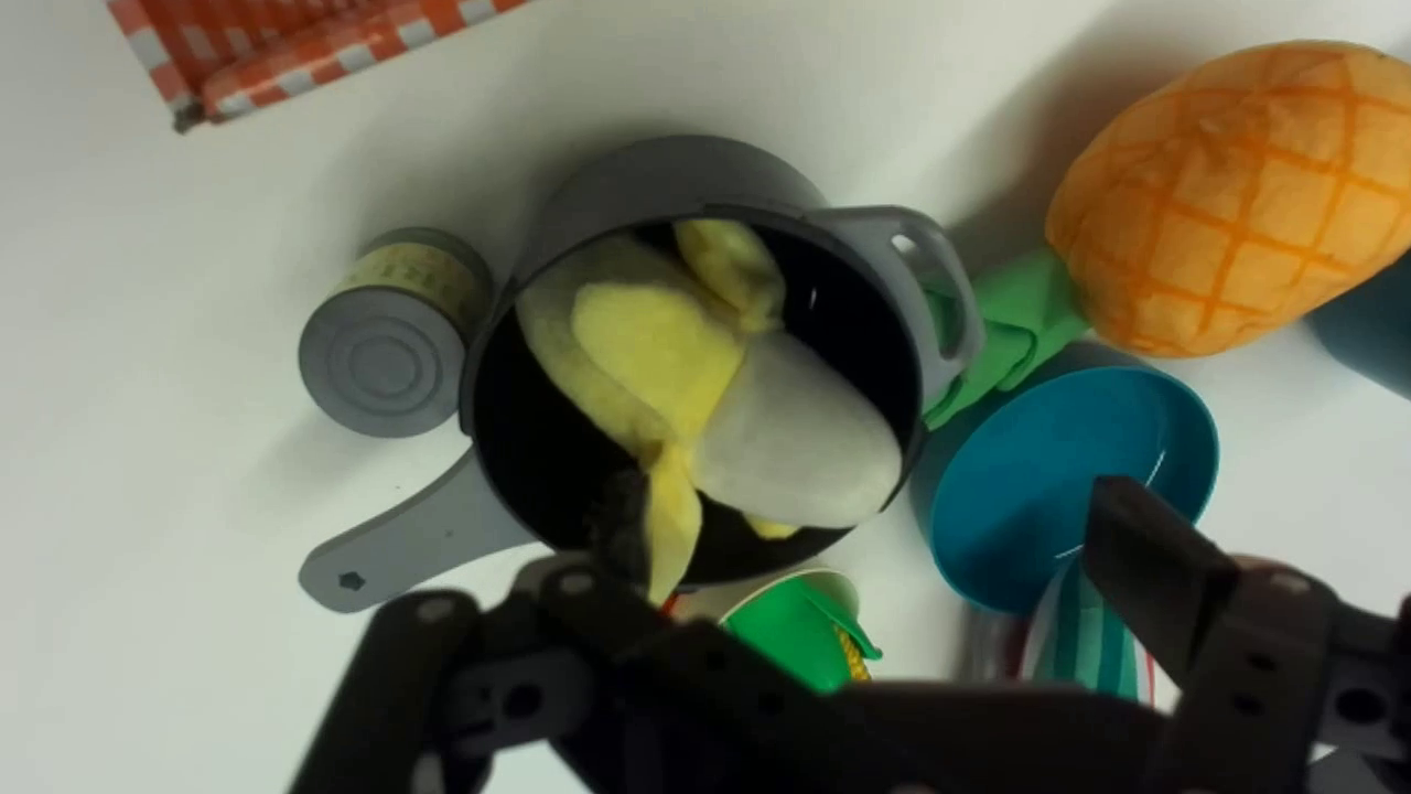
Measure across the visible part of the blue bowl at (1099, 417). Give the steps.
True span ≈ 11.1 cm
Edges: (931, 545), (1196, 397)
Span in pixels = √((1196 - 931)² + (545 - 397)²) = 304 px
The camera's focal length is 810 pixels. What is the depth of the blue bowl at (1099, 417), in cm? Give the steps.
Distance from the camera = focal length × true span / span in pixels = 810 × 11.1 / 304 = 29.6 cm
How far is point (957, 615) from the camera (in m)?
0.362
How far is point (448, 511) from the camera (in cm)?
22.4
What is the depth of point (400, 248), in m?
0.233
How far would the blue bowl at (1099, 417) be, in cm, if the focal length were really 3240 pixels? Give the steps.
Distance from the camera = focal length × true span / span in pixels = 3240 × 11.1 / 304 = 118.3 cm
